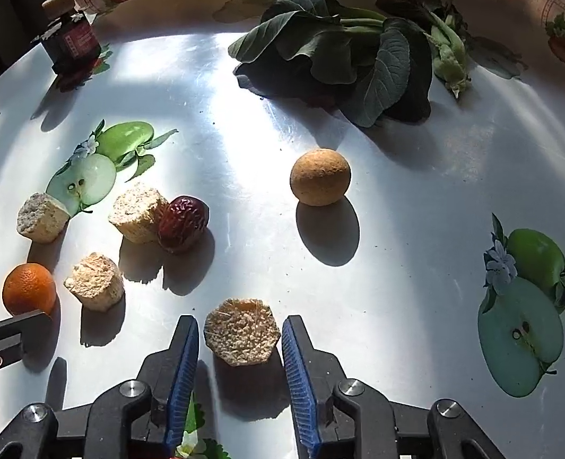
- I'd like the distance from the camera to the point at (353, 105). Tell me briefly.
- The point at (353, 105) is at a depth of 0.196m.
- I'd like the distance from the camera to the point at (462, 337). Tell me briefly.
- The point at (462, 337) is at a depth of 0.123m.
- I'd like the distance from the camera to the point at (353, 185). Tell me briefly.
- The point at (353, 185) is at a depth of 0.165m.
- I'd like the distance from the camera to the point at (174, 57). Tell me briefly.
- The point at (174, 57) is at a depth of 0.254m.
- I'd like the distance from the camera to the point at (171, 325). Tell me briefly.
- The point at (171, 325) is at a depth of 0.132m.
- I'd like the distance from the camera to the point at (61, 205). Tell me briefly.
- The point at (61, 205) is at a depth of 0.168m.
